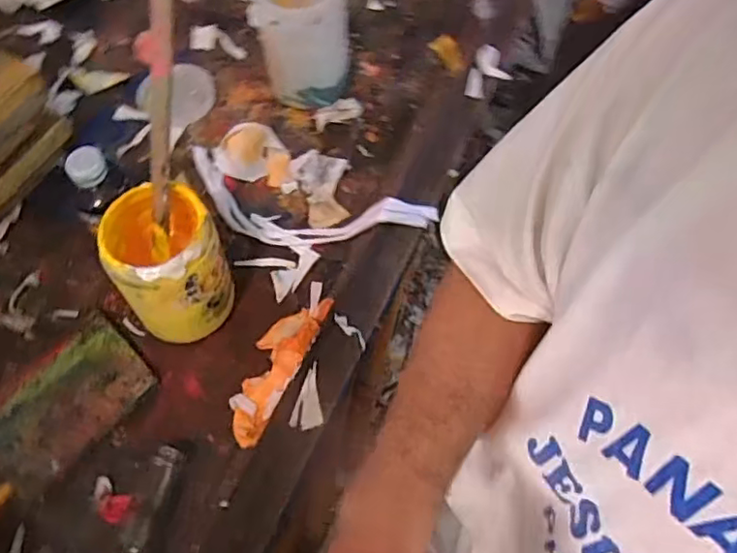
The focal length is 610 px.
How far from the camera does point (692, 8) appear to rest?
0.228 metres

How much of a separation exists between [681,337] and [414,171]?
48.4 cm

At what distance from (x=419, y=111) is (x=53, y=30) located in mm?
498

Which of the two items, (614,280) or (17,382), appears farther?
(17,382)

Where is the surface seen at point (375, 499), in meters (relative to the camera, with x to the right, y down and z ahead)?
(0.002, 0.127, 0.372)

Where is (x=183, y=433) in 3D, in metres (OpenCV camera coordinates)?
(-0.169, 0.140, 0.558)

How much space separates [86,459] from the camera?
0.530 metres

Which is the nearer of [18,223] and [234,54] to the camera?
[18,223]

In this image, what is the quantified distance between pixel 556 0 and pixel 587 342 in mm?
1927

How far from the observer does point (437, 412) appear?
40.2 cm

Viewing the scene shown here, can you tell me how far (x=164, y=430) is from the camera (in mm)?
555

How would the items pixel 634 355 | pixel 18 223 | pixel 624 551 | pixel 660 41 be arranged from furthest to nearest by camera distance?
pixel 18 223 → pixel 624 551 → pixel 634 355 → pixel 660 41

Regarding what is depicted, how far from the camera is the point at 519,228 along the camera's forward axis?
384 mm

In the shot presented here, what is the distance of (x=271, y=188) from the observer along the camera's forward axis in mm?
656

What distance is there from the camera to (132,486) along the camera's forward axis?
1.758ft

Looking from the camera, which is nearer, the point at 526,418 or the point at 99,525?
the point at 526,418

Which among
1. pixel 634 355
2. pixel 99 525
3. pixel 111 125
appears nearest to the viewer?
pixel 634 355

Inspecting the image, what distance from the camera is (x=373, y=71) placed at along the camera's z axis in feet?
2.415

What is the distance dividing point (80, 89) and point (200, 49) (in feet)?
0.519

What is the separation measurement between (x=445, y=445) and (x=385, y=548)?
0.230 feet

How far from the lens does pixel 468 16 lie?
0.795 m

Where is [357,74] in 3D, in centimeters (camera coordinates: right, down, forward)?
(-1.4, -25.3, 73.1)

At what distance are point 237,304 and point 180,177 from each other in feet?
0.554
